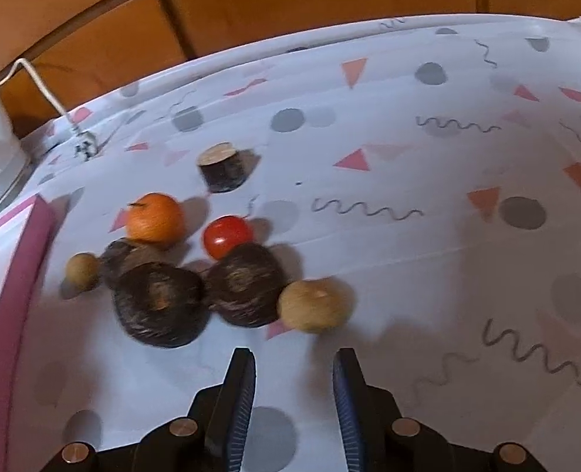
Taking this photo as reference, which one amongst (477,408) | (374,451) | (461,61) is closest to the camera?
(374,451)

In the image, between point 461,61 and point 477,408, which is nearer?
point 477,408

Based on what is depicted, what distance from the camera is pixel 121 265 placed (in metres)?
0.187

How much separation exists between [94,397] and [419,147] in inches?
10.52

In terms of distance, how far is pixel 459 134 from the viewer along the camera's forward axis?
9.64 inches

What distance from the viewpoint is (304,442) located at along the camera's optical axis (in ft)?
0.434

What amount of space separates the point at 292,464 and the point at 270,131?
0.833 ft

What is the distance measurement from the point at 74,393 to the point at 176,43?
41.7cm

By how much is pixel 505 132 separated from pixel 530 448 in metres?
0.224

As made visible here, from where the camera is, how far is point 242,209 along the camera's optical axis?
0.802 ft

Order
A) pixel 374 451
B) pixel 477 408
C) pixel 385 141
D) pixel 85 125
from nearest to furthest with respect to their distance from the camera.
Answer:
1. pixel 374 451
2. pixel 477 408
3. pixel 385 141
4. pixel 85 125

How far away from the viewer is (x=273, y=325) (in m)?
0.176

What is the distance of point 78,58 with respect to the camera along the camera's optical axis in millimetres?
401

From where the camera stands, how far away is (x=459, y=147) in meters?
0.236

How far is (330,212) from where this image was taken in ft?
0.729

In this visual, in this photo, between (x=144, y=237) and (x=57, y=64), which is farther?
(x=57, y=64)

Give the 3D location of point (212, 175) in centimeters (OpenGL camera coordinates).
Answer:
(-5.6, 4.4, -25.4)

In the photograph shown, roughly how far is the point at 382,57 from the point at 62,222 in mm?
332

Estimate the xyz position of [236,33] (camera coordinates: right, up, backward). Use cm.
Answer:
(-6.8, 25.8, -40.3)

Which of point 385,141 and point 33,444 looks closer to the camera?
point 33,444

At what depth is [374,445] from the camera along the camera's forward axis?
0.233ft

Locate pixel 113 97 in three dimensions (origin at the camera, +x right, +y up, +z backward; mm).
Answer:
(-239, 192, -425)

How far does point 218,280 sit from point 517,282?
0.154m
